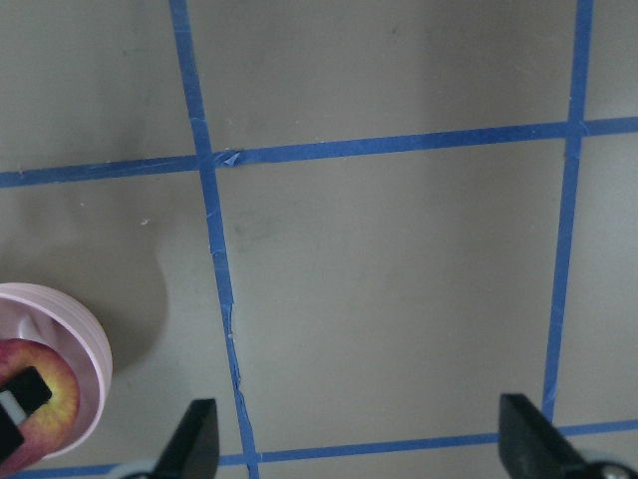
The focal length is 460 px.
depth of the apple: 267 mm
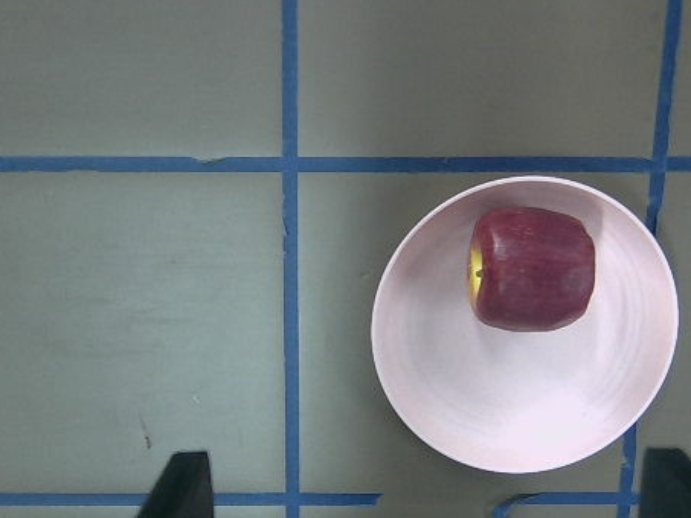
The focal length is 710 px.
depth of the apple: 396 mm
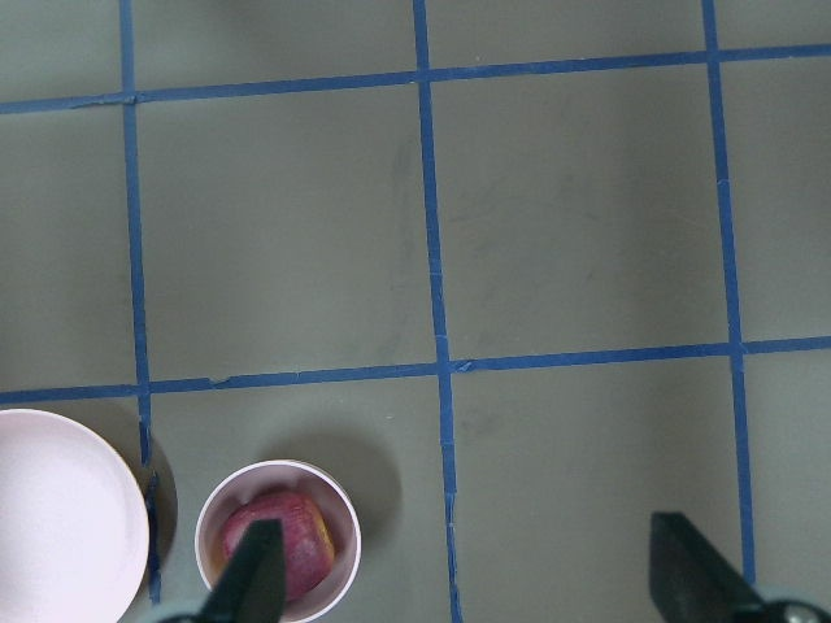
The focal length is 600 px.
depth of the apple: 425 mm
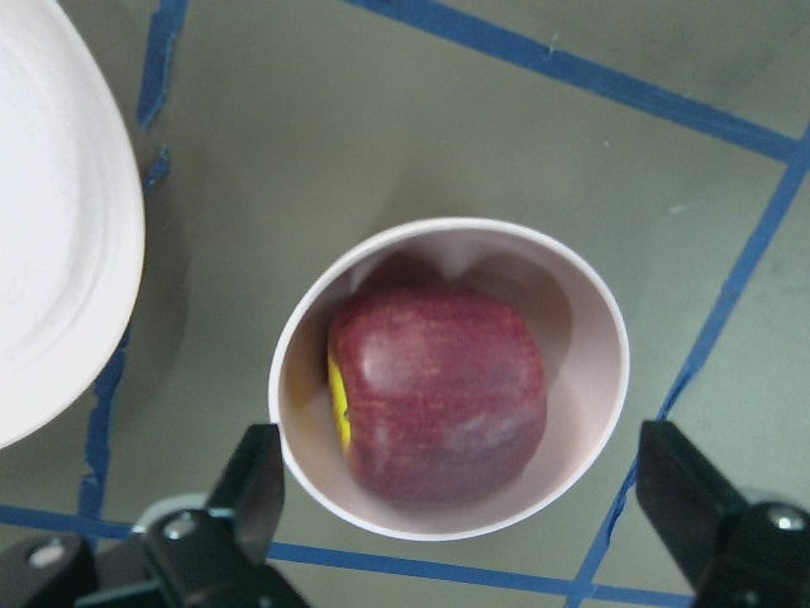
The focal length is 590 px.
depth of the apple: 179 mm
